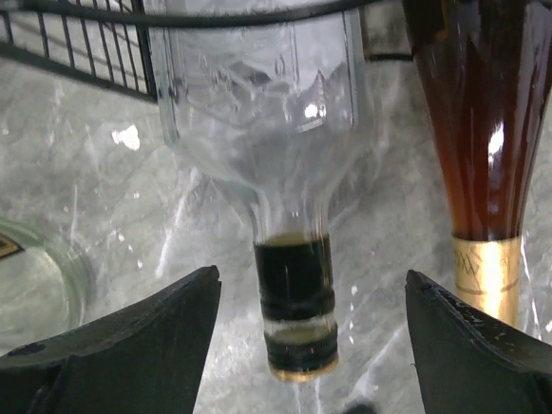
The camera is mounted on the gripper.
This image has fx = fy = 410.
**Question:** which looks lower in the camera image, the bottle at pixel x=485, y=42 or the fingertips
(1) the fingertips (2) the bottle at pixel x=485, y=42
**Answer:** 1

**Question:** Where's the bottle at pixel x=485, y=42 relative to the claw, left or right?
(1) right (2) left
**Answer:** 1

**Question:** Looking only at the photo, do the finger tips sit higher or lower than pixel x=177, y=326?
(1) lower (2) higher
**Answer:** 2

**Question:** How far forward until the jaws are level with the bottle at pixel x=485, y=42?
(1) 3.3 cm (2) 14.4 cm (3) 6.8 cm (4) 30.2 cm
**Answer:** 3

